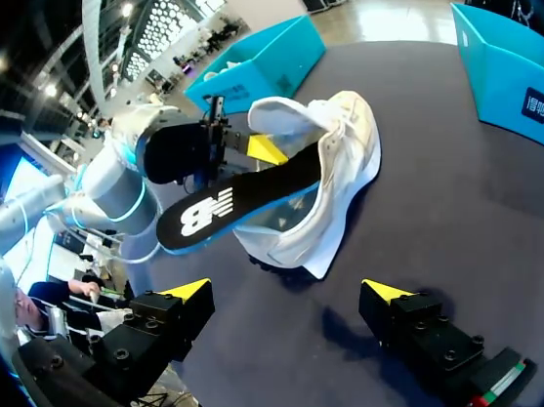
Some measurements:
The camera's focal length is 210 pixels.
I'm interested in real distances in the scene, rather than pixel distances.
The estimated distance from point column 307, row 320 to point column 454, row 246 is 19.9 cm.
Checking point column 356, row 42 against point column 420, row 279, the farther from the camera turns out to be point column 356, row 42.
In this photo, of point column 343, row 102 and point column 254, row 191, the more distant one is point column 343, row 102.
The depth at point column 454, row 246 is 15.9 cm.
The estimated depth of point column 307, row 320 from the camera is 22.1 cm.
